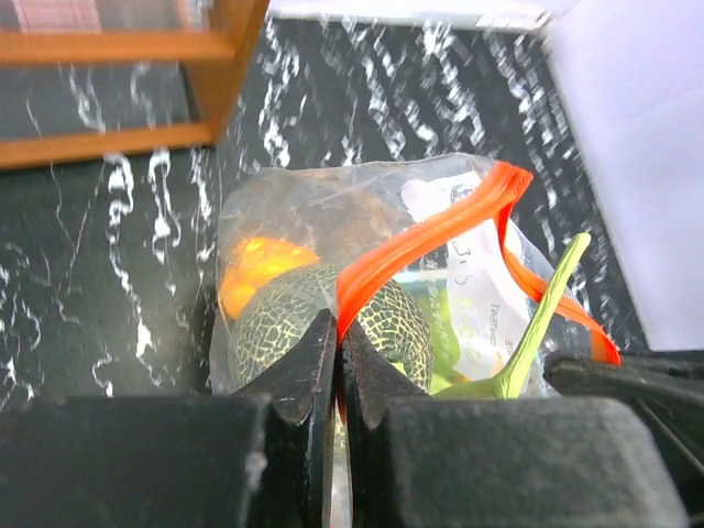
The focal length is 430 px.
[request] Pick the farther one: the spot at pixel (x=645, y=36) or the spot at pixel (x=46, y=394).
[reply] the spot at pixel (x=645, y=36)
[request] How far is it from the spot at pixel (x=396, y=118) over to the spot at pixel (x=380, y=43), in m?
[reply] roughly 0.114 m
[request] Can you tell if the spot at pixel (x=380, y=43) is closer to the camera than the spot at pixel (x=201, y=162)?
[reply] no
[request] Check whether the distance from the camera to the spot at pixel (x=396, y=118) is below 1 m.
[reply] yes
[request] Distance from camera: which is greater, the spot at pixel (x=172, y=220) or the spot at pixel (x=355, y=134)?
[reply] the spot at pixel (x=355, y=134)
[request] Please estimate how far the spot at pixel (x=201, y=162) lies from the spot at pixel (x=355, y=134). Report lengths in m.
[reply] roughly 0.197 m
